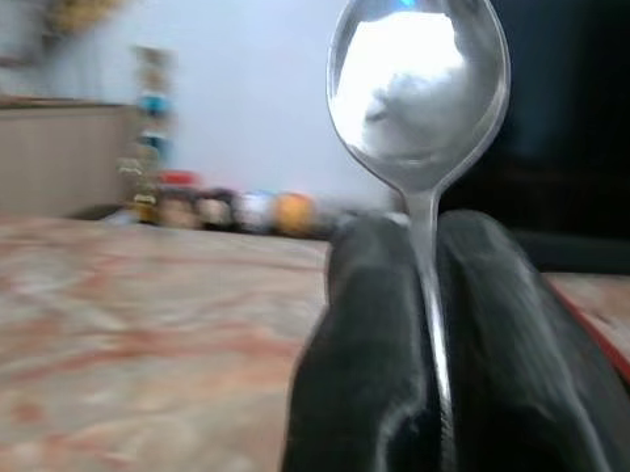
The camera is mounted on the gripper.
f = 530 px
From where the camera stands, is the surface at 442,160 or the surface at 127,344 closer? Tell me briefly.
The surface at 442,160 is closer to the camera.
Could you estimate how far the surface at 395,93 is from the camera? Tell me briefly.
Looks like 11.5 cm.
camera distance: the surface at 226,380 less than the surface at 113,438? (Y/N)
N
